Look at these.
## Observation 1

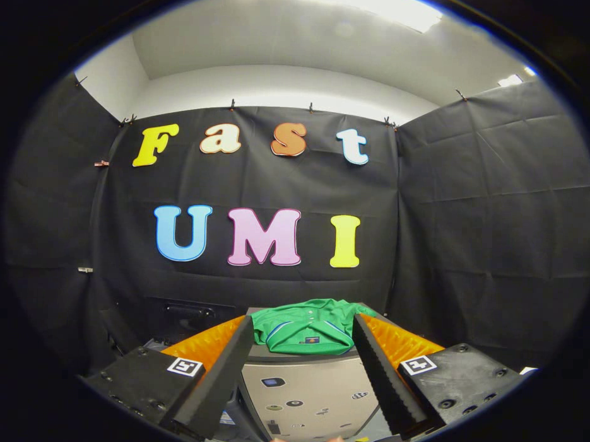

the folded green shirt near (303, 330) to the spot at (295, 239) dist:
24.6in
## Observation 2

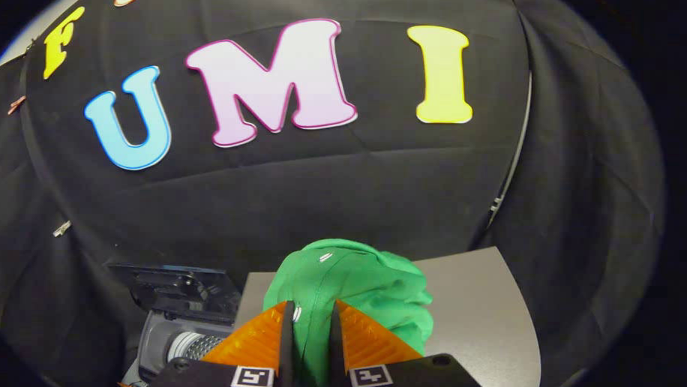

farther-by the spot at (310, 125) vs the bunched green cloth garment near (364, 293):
16.2in
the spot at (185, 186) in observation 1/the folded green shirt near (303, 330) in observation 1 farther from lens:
The spot at (185, 186) in observation 1
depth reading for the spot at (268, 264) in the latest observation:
31.8in
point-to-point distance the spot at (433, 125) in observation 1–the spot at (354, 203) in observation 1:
26.3in
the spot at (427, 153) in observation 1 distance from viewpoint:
32.9in
